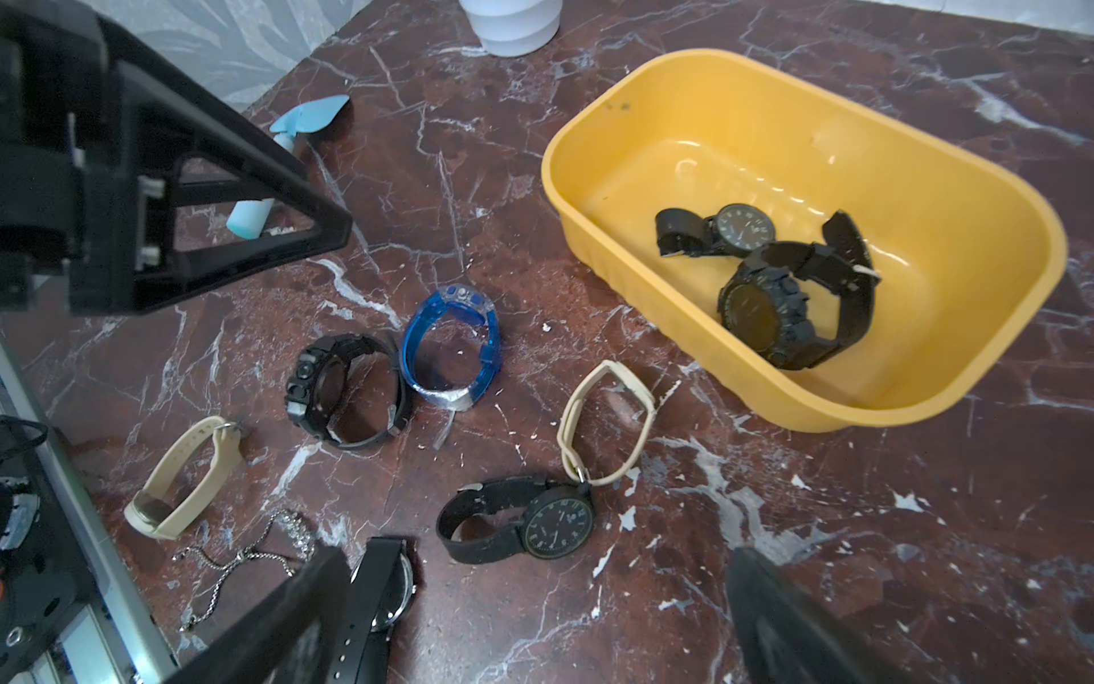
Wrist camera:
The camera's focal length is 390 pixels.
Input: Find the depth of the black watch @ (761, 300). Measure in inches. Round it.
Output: 8 in
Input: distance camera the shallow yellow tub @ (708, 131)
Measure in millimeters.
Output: 300 mm
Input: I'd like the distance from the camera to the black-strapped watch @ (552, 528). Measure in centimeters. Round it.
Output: 20 cm
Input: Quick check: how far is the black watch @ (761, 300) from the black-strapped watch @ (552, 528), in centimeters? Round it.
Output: 16 cm
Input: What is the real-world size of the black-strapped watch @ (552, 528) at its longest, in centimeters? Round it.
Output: 9 cm
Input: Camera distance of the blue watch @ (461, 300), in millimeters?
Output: 258 mm
